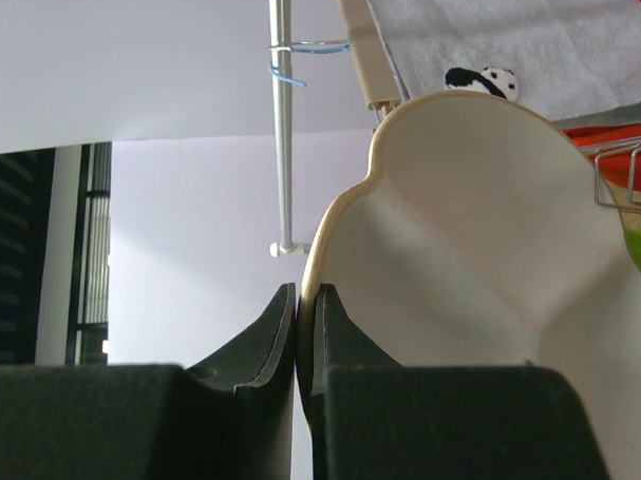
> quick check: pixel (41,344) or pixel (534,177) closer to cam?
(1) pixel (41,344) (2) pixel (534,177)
2
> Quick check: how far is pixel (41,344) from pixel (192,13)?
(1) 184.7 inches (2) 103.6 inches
2
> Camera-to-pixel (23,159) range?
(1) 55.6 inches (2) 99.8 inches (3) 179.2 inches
2
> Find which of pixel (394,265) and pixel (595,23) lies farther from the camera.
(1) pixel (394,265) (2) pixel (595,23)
2
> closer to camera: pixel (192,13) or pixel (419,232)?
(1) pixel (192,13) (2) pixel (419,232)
2
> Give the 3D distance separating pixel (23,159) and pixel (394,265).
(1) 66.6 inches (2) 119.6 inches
2
